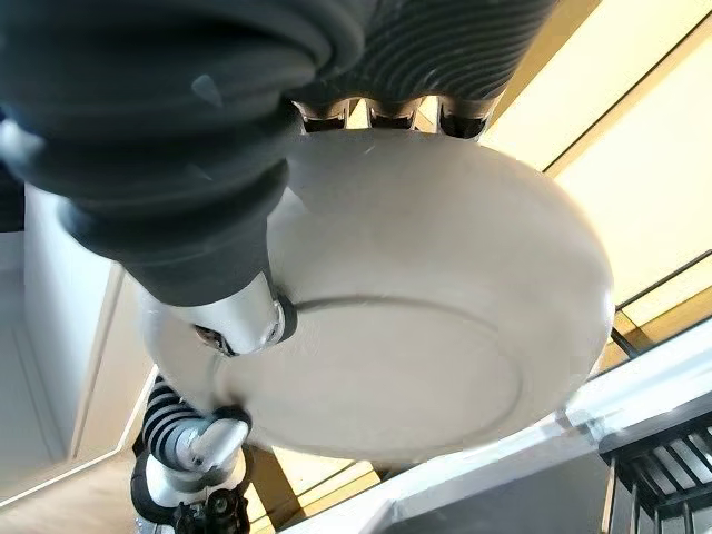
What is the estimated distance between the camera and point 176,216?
6.1cm

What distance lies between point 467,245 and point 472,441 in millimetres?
112

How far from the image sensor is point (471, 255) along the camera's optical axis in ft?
0.381

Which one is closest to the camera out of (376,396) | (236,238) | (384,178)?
(236,238)

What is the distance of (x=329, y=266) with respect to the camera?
4.69 inches

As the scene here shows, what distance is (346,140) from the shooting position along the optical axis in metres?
0.111

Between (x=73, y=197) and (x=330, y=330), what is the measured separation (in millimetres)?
99

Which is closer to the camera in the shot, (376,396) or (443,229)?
(443,229)

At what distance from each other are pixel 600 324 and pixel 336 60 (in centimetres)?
12.4

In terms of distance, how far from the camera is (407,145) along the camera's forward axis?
0.108m

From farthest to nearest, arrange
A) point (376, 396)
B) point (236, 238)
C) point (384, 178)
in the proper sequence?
1. point (376, 396)
2. point (384, 178)
3. point (236, 238)

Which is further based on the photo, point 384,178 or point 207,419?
point 207,419

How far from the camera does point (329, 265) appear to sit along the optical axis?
0.391 ft

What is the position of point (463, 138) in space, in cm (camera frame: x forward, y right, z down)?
(10.9, 3.8, -4.5)

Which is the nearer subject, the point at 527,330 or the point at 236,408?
the point at 527,330

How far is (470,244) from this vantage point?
11.5 centimetres

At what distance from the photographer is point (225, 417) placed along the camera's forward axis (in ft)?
0.616

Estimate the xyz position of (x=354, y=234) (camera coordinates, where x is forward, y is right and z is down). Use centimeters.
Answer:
(11.8, 0.5, -1.7)

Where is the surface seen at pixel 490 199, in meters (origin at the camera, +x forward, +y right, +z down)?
(0.109, 0.046, -0.026)

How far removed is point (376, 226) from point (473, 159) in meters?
0.035

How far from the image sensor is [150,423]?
0.208 metres

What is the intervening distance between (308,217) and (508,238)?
0.210 feet

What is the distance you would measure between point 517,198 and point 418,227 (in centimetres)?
3.0
